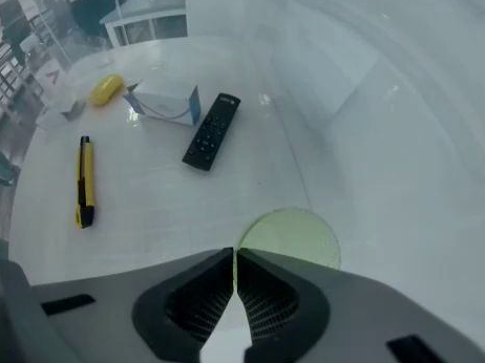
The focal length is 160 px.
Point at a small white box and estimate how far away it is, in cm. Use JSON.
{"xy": [165, 104], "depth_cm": 23.8}
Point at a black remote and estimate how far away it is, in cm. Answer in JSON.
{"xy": [212, 130], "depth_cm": 26.7}
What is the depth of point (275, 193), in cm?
25.3
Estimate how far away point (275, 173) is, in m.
0.265
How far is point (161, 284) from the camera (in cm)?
6.1
